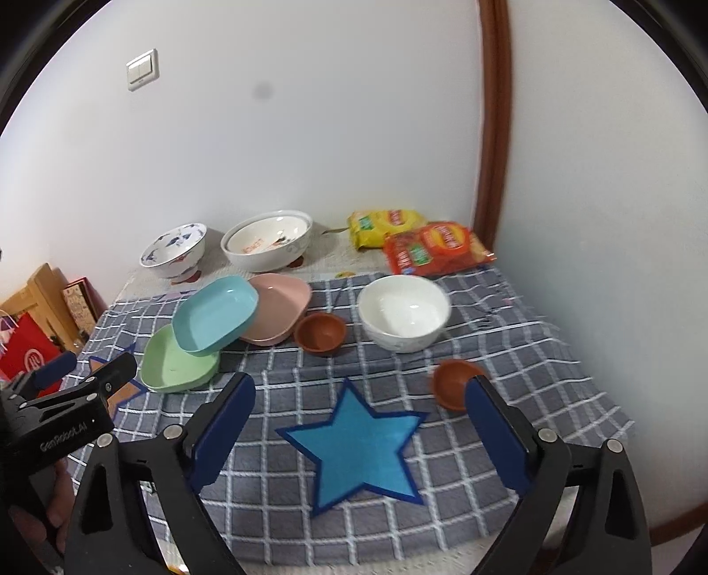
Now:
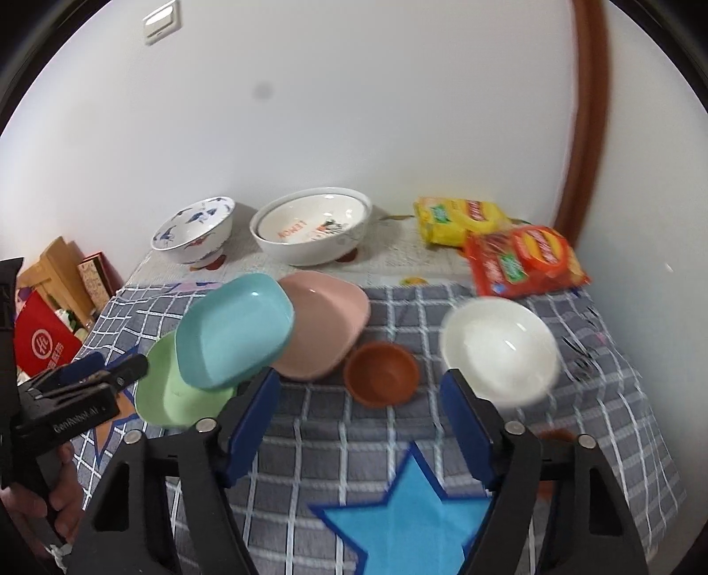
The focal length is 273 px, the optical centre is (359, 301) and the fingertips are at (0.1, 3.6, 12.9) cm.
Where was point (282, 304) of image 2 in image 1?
[250, 294]
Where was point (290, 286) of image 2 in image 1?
[253, 285]
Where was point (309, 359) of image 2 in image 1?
[268, 330]
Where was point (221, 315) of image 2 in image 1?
[204, 308]
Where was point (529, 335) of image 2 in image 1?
[425, 297]
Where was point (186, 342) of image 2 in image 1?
[179, 330]
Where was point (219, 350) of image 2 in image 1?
[203, 331]
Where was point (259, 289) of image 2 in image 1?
[232, 287]
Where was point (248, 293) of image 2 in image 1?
[224, 291]
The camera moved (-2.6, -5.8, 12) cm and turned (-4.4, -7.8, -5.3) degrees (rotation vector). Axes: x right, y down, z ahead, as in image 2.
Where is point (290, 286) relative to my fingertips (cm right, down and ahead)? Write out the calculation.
Same point in image 1: (253, 285)
Lens distortion: small
With the camera's turn undone = (253, 285) rotated by (4.4, 7.8, 5.3) degrees = (296, 257)
Parallax in y = 257 - 286 = -29 px
Pixels from centre = 257 - 301 = -44 px
Depth = (focal length · move down - pixels from centre · move ahead) / parallax = (273 · (-5.8) - (-44) · 12) / (-29) = (-1583.4 - (-528)) / (-29) = -1055.4 / (-29) = 36.4 cm
Right of the camera ≈ -9.5 cm
Down from the camera ≈ -2.1 cm
From the fingertips = (right, down, depth) - fingertips = (-9.5, -2.1, 36.4) - (0.1, 3.6, 12.9) = (-9.6, -5.7, 23.5) cm
Would the fingertips close on that exact spot? no
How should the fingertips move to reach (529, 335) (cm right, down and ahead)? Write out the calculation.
Same point in image 1: (425, 297)
Lens distortion: too large to triangulate
Depth by eye ≈ 24.5 cm
Right of the camera ≈ 17.8 cm
Down from the camera ≈ 3.5 cm
From the fingertips = (right, down, depth) - fingertips = (17.8, 3.5, 24.5) - (0.1, 3.6, 12.9) = (17.7, -0.1, 11.6) cm
Would the fingertips close on that exact spot? no
